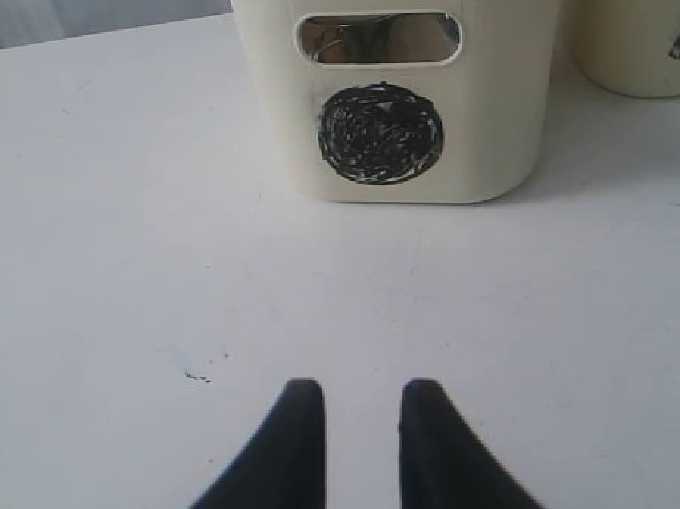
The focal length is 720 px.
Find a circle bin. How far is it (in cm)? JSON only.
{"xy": [393, 78], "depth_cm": 37.0}
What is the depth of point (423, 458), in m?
0.091
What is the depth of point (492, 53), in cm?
35.4
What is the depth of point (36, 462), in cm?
32.2
